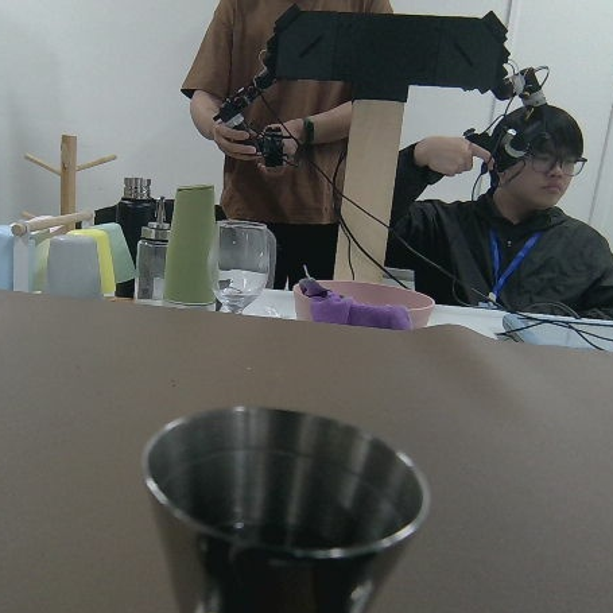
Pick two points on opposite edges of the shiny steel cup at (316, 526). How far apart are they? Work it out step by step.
True size ≈ 4.1 cm
Edges: (158, 526), (419, 526)
Apparent size = 419 - 158 = 261 px
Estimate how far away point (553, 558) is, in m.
0.287
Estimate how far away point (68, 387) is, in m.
0.450
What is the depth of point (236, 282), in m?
0.748
